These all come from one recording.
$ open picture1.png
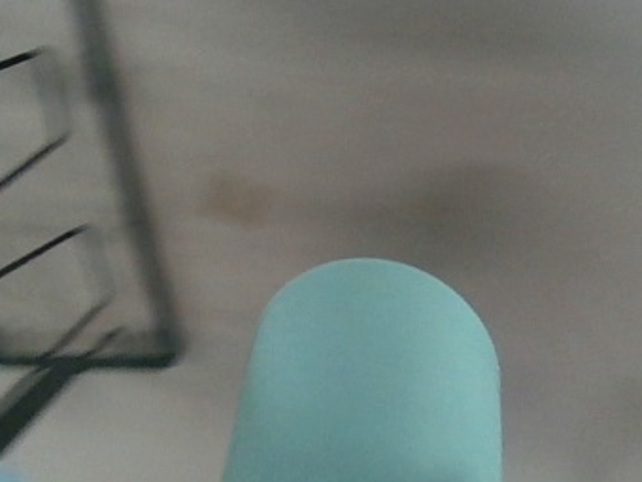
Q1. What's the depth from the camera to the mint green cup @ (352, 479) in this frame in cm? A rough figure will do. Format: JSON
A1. {"estimate_cm": 13}

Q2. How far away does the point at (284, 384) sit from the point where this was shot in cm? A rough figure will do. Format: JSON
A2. {"estimate_cm": 15}

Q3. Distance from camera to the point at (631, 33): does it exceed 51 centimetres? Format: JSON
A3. {"estimate": false}

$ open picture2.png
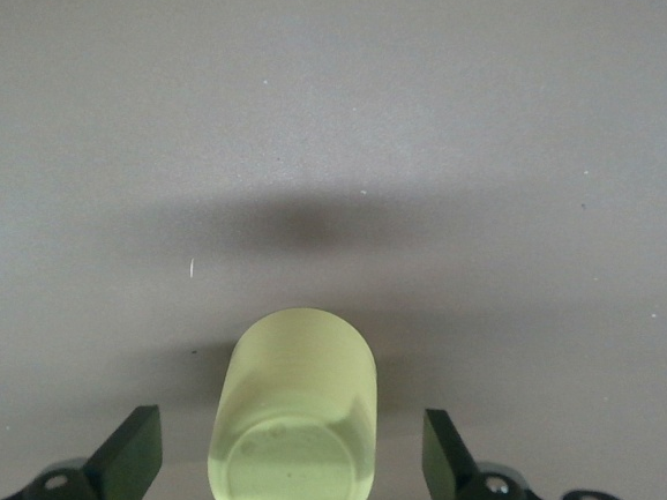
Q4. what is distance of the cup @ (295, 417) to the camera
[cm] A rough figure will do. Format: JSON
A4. {"estimate_cm": 14}

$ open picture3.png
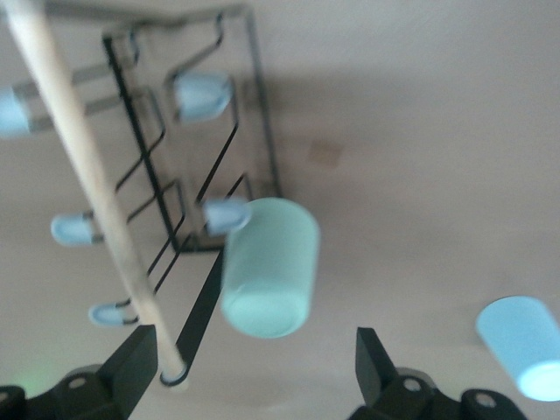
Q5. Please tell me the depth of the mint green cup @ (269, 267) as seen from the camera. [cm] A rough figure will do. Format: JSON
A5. {"estimate_cm": 22}

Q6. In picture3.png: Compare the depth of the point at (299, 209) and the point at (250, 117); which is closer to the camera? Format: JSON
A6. {"estimate": "point at (299, 209)"}

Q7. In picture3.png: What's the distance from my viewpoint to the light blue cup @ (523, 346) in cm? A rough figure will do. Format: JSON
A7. {"estimate_cm": 34}

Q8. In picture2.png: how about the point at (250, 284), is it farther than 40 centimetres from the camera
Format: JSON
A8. {"estimate": false}

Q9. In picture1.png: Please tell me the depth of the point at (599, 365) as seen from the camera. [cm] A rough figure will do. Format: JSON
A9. {"estimate_cm": 37}

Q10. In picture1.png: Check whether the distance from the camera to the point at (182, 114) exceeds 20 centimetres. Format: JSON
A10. {"estimate": true}

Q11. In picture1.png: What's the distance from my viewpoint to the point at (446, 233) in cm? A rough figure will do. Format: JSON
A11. {"estimate_cm": 36}

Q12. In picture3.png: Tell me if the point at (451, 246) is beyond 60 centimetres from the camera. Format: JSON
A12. {"estimate": false}

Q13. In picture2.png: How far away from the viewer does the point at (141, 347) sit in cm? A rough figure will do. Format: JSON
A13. {"estimate_cm": 23}

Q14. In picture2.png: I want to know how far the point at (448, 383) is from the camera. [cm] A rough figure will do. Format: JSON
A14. {"estimate_cm": 23}

